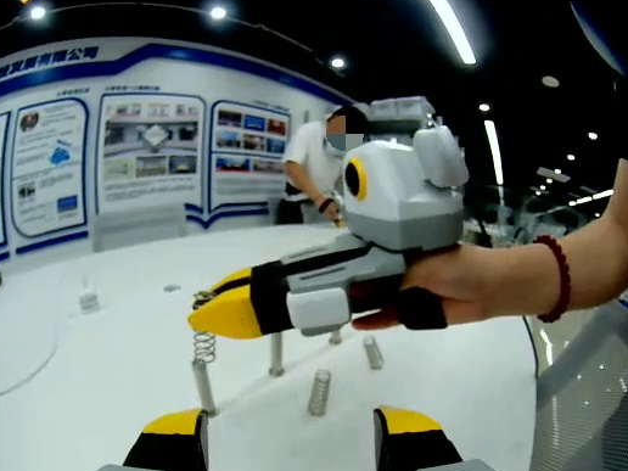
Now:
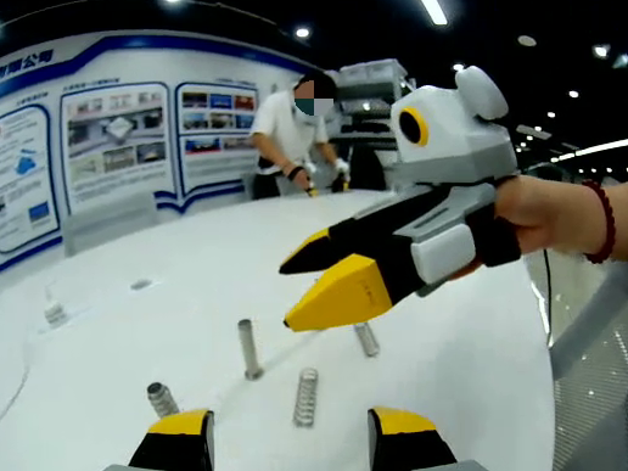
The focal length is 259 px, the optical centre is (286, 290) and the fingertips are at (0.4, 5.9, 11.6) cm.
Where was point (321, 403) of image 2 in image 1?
[332, 399]
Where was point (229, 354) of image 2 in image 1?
[257, 353]
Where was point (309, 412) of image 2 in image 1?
[322, 404]
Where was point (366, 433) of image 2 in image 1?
[373, 432]
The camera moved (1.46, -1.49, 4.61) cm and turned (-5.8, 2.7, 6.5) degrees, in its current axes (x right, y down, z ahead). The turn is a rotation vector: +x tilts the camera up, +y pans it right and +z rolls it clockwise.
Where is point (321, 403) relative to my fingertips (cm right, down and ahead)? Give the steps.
In image 1: (332, 399)
Lens distortion: small
Corrected for the turn = (332, 399) rotated by (5.8, -2.7, -6.5) degrees = (328, 364)
Shift in y = 364 − 403 = -39 px
Pixels from centre = 364 − 290 = 74 px
Depth = (focal length × move down − pixels from centre × move ahead) ÷ shift = (259 × (-1.49) − 74 × 4.61) ÷ (-39) = (-385.91 − 341.14) ÷ (-39) = -727.05 ÷ (-39) = 18.6 cm
Right of the camera ≈ 2.8 cm
Down from the camera ≈ 8.8 cm
From the fingertips = (right, down, depth) − fingertips = (2.8, 8.8, 18.6) − (0.4, 5.9, 11.6) = (2.4, 2.9, 7.0) cm
If I closed now, would that point be between the fingertips? no
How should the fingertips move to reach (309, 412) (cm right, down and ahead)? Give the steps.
In image 1: (322, 404)
Lens distortion: small
Corrected for the turn = (322, 404) rotated by (5.8, -2.7, -6.5) degrees = (319, 370)
Shift in y = 370 − 412 = -42 px
Pixels from centre = 370 − 290 = 80 px
Depth = (focal length × move down − pixels from centre × move ahead) ÷ shift = (259 × (-1.49) − 80 × 4.61) ÷ (-42) = (-385.91 − 368.8) ÷ (-42) = -754.71 ÷ (-42) = 18.0 cm
Right of the camera ≈ 1.8 cm
Down from the camera ≈ 9.2 cm
From the fingertips = (right, down, depth) − fingertips = (1.8, 9.2, 18.0) − (0.4, 5.9, 11.6) = (1.4, 3.3, 6.4) cm
If I closed now, would that point be between the fingertips? no
